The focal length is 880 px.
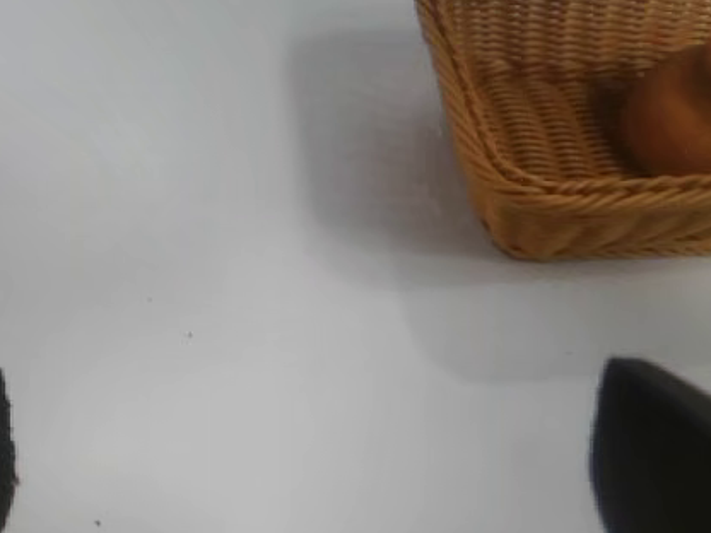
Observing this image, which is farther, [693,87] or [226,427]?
[693,87]

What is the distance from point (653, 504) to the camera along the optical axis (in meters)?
0.112

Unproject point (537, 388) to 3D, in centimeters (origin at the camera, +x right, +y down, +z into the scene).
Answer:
(8.4, 5.7, 41.8)

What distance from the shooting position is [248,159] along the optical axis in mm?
489

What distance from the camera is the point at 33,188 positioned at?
1.519ft

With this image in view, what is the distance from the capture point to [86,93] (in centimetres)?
51.1

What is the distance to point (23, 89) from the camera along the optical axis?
1.667ft

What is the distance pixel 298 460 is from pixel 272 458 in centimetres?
1.1

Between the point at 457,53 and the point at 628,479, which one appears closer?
the point at 628,479

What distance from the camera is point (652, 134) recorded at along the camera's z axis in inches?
19.30

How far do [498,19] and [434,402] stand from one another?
0.236m

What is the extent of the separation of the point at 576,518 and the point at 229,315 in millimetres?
180

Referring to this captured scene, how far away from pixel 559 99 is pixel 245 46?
19.5 cm

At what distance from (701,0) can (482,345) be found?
0.259 m

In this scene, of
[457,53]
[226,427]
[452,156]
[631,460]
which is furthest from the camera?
[452,156]

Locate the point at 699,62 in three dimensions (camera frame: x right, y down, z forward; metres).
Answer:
(0.181, -0.108, 0.475)

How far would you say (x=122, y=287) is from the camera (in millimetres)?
429

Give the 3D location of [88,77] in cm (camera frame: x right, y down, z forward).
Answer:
(-16.0, -11.3, 51.9)

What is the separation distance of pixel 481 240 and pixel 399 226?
44 millimetres

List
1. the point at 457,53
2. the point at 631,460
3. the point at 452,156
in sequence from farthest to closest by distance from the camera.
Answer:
the point at 452,156, the point at 457,53, the point at 631,460

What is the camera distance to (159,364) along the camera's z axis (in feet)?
1.330

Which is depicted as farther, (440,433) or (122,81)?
(122,81)

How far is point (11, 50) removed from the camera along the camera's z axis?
52.7 cm
